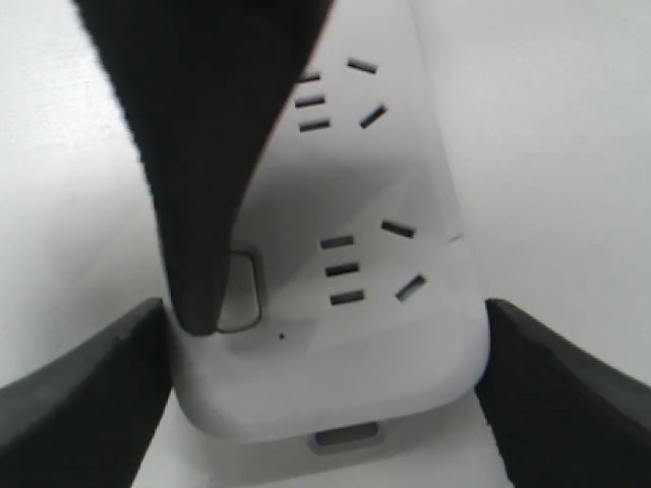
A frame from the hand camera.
1. Tell me how far into the scene the spot at (471, 68) sits, measured from the camera.
around 6.4 in
2. Determine whether the spot at (215, 342) is positioned farther from the camera than the spot at (78, 229). (Y/N)
N
3. Distance of the spot at (441, 161) from the lens?
around 5.0 in
4. in the picture how much farther away the spot at (560, 246) is than the spot at (390, 343)
around 1.3 in
5. Could you estimate how far the spot at (549, 403) is from the camera?
around 3.6 in
6. What's the as-the-crow-flies distance from the spot at (560, 246) to the spot at (441, 161)?
around 2.0 in
7. If you measured straight from the spot at (549, 403) to the spot at (390, 343) with a ruler, what would you get?
around 1.4 in
